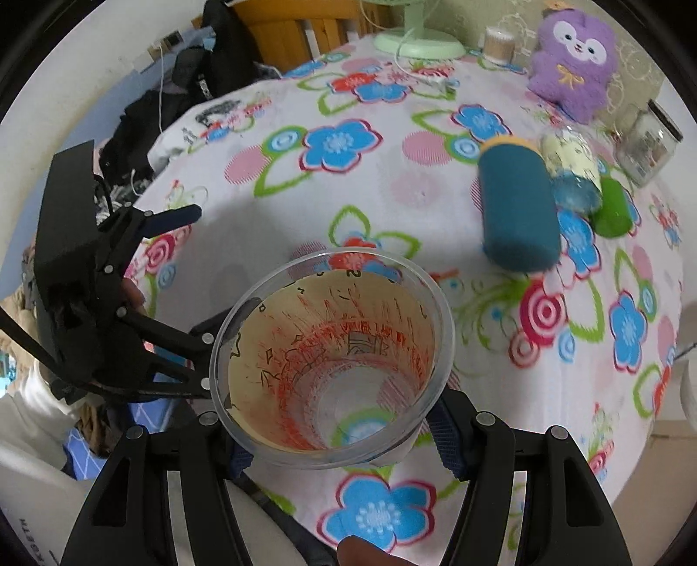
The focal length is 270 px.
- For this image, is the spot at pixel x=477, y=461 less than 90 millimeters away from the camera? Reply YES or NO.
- YES.
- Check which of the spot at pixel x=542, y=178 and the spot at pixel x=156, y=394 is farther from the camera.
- The spot at pixel x=542, y=178.
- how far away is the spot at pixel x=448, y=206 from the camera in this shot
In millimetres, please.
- 217 millimeters.
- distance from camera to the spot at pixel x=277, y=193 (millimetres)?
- 247 millimeters.
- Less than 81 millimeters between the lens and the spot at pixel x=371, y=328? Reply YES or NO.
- NO.
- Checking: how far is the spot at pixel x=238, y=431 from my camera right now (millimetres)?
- 69 millimeters.
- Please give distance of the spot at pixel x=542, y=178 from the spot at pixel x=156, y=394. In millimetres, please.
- 306 millimeters.
